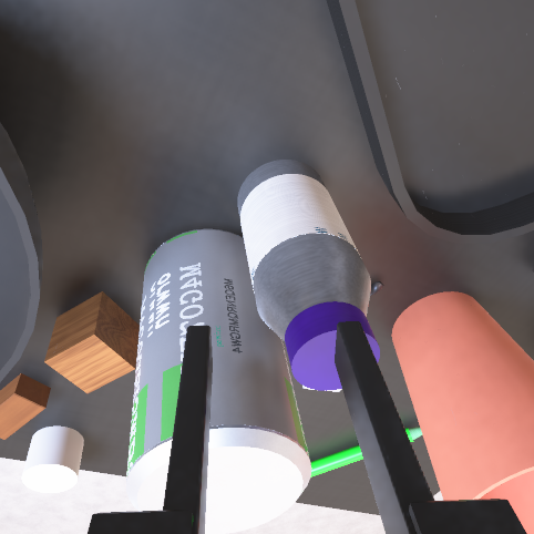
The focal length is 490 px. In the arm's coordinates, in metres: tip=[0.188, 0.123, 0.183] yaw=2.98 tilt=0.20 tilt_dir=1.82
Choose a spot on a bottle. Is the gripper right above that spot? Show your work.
Bottle: at (303, 267)
Going straight down, the gripper lands at: (234, 156)
Error right in the image ≈ 0.017 m
Error up in the image ≈ -0.007 m
Image right, in the arm's axes = (cos(yaw), sin(yaw)) = (cos(2.98), sin(2.98)) = (-0.987, 0.161)
Image up, in the arm's axes = (-sin(yaw), cos(yaw)) = (-0.161, -0.987)
Move = error right · image right + error up · image up = 0.017 · (-0.987, 0.161) + (-0.007) · (-0.161, -0.987) = (-0.016, 0.010) m
New position = tip + move = (0.188, 0.123) + (-0.016, 0.010) = (0.172, 0.133) m
Length of the move = √((-0.016)² + 0.010²) = 0.019 m
Lined up (within 0.02 m)? 0.019 < 0.02, so yes
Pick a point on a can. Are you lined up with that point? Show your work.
Can: at (243, 386)
Going straight down, the gripper lands at: (234, 156)
Error right in the image ≈ -0.007 m
Error up in the image ≈ -0.040 m
Image right, in the arm's axes = (cos(yaw), sin(yaw)) = (cos(2.98), sin(2.98)) = (-0.987, 0.161)
Image up, in the arm's axes = (-sin(yaw), cos(yaw)) = (-0.161, -0.987)
Move = error right · image right + error up · image up = -0.007 · (-0.987, 0.161) + (-0.040) · (-0.161, -0.987) = (0.013, 0.038) m
New position = tip + move = (0.188, 0.123) + (0.013, 0.038) = (0.201, 0.161) m
Length of the move = √(0.013² + 0.038²) = 0.040 m
Lined up (within 0.02 m)? 0.040 ≥ 0.02, so no
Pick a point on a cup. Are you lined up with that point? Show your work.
Cup: at (504, 421)
Going straight down, the gripper lands at: (234, 156)
Error right in the image ≈ 0.111 m
Error up in the image ≈ -0.093 m
Image right, in the arm's axes = (cos(yaw), sin(yaw)) = (cos(2.98), sin(2.98)) = (-0.987, 0.161)
Image up, in the arm's axes = (-sin(yaw), cos(yaw)) = (-0.161, -0.987)
Move = error right · image right + error up · image up = 0.111 · (-0.987, 0.161) + (-0.093) · (-0.161, -0.987) = (-0.095, 0.110) m
New position = tip + move = (0.188, 0.123) + (-0.095, 0.110) = (0.093, 0.233) m
Length of the move = √((-0.095)² + 0.110²) = 0.145 m
Lined up (within 0.02 m)? 0.145 ≥ 0.02, so no
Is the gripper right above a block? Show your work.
Block: at (93, 343)
Going straight down, the gripper lands at: (234, 156)
Error right in the image ≈ -0.076 m
Error up in the image ≈ -0.083 m
Image right, in the arm's axes = (cos(yaw), sin(yaw)) = (cos(2.98), sin(2.98)) = (-0.987, 0.161)
Image up, in the arm's axes = (-sin(yaw), cos(yaw)) = (-0.161, -0.987)
Move = error right · image right + error up · image up = -0.076 · (-0.987, 0.161) + (-0.083) · (-0.161, -0.987) = (0.088, 0.070) m
New position = tip + move = (0.188, 0.123) + (0.088, 0.070) = (0.276, 0.193) m
Length of the move = √(0.088² + 0.070²) = 0.112 m
Lined up (within 0.02 m)? 0.112 ≥ 0.02, so no
